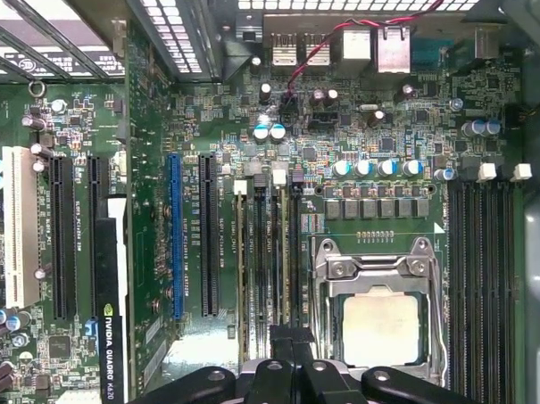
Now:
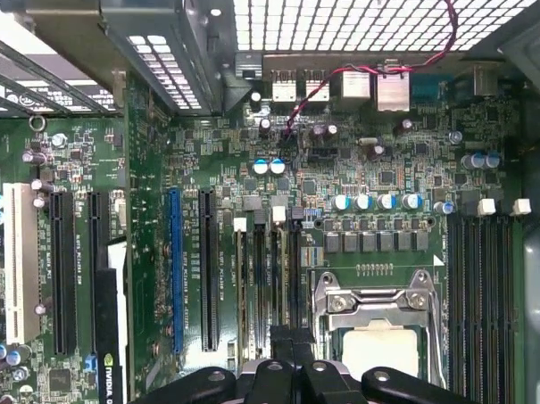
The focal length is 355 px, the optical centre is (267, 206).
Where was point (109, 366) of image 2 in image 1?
[108, 316]
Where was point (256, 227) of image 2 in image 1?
[257, 191]
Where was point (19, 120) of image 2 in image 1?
[18, 86]
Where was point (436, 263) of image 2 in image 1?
[436, 231]
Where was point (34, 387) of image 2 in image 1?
[34, 354]
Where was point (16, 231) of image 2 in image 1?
[16, 195]
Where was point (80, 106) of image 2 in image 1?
[81, 72]
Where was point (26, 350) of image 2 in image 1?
[25, 316]
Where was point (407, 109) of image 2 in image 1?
[407, 71]
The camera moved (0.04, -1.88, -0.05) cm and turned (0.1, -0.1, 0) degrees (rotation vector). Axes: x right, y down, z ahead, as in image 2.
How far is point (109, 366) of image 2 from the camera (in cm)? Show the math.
Match in image 1: (108, 316)
Lens distortion: small
Without the rotation = (108, 316) rotated by (-0.1, 0.1, 0) degrees = (109, 317)
Disparity in y = 317 − 366 = -49 px
Pixels from centre = 317 − 206 = 111 px
Depth = (focal length × move down − pixels from centre × move ahead) / disparity = (355 × (-1.88) − 111 × (-0.05)) / (-49) = (-667.4 − (-5.55)) / (-49) = -661.85 / (-49) = 13.5 cm
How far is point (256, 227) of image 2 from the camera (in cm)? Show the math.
Match in image 1: (257, 191)
Lens distortion: small
Without the rotation = (257, 191) rotated by (-0.1, 0.1, 0) degrees = (258, 192)
Disparity in y = 192 − 227 = -35 px
Pixels from centre = 192 − 206 = -14 px
Depth = (focal length × move down − pixels from centre × move ahead) / disparity = (355 × (-1.88) − (-14) × (-0.05)) / (-35) = (-667.4 − 0.7) / (-35) = -668.1 / (-35) = 19.1 cm
